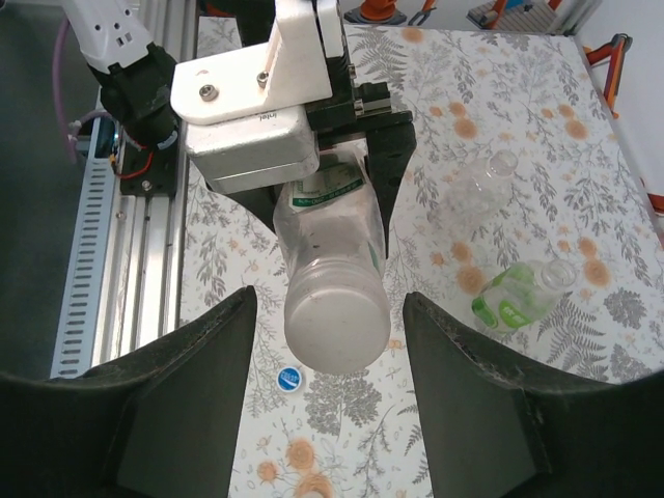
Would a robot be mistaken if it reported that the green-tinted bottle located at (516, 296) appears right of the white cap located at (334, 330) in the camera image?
No.
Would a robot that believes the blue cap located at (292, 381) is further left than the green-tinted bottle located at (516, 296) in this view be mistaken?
No.
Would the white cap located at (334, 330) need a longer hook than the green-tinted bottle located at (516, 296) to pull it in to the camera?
No.
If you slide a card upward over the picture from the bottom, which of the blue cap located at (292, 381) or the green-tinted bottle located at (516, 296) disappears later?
The green-tinted bottle.
